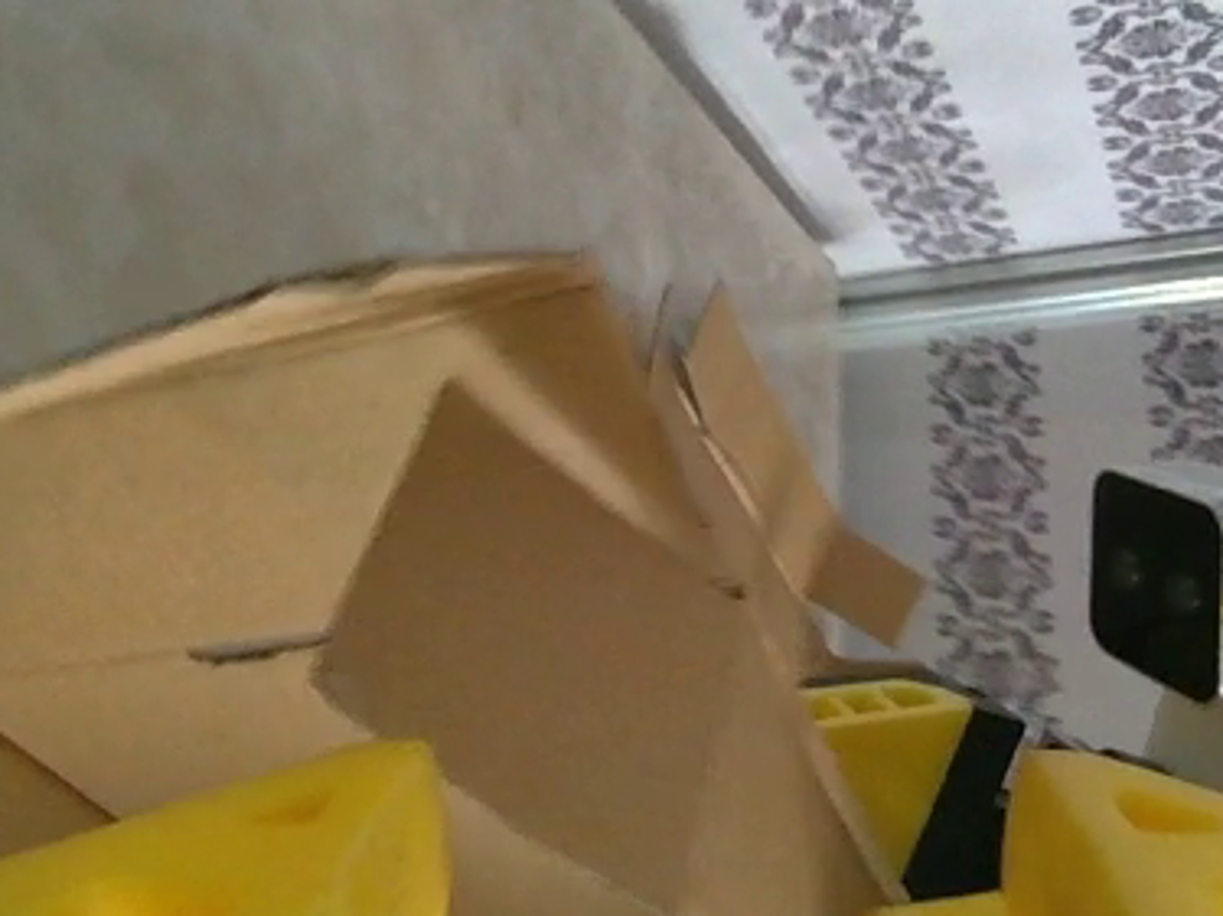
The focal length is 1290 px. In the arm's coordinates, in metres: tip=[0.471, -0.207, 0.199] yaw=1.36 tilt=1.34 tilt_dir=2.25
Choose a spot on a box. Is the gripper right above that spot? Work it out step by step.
Box: at (327, 513)
Going straight down, the gripper lands: left of the image
Error right in the image ≈ 0.043 m
Error up in the image ≈ 0.041 m
Image right, in the arm's axes = (cos(yaw), sin(yaw)) = (cos(1.36), sin(1.36)) = (0.209, 0.978)
Image up, in the arm's axes = (-sin(yaw), cos(yaw)) = (-0.978, 0.209)
Move = error right · image right + error up · image up = 0.043 · (0.209, 0.978) + 0.041 · (-0.978, 0.209) = (-0.031, 0.051) m
Goal = tip + move = (0.471, -0.207) + (-0.031, 0.051) = (0.440, -0.156) m
Length of the move = √((-0.031)² + 0.051²) = 0.060 m
Lined up (within 0.02 m)? 0.060 ≥ 0.02, so no
